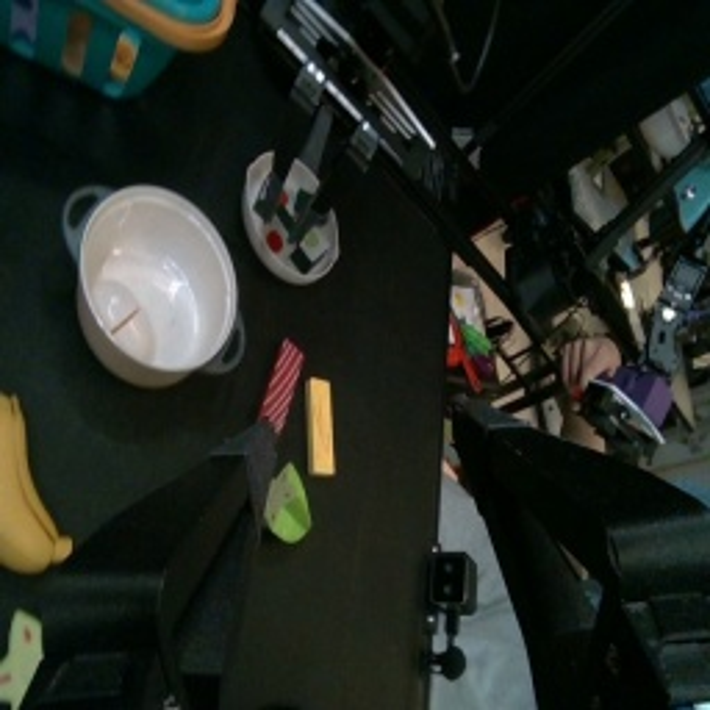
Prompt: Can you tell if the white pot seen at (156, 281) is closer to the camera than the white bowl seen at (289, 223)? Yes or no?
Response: Yes.

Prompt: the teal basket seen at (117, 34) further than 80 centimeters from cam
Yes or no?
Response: No.

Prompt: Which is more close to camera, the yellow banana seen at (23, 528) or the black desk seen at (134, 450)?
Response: The yellow banana.

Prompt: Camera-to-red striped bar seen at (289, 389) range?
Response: About 43.1 centimeters.

